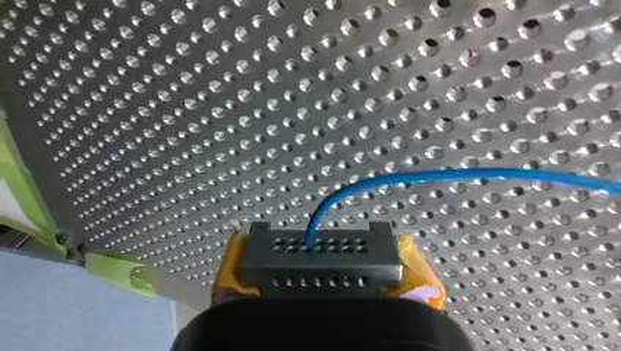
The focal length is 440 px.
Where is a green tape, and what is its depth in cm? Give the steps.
Location: (122, 271)
Endpoints: (86, 258), (153, 283)
Size in the image = √((153 - 86)² + (283 - 258)²) = 72 px
Actual size ≈ 8.2 cm
Depth = focal length · actual size / size in the image = 440 · 8.2 / 72 = 50.1 cm
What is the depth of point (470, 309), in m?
0.339
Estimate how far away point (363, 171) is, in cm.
28.3
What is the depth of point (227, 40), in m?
0.253
